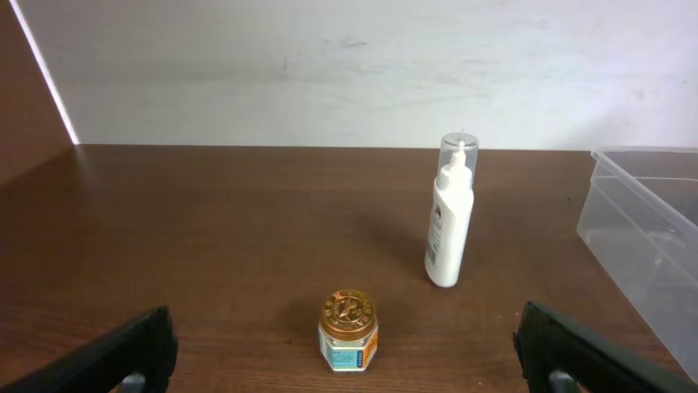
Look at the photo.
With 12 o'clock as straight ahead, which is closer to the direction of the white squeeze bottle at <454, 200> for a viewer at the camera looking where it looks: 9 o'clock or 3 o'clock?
3 o'clock
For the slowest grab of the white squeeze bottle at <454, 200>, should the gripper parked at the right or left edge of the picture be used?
left
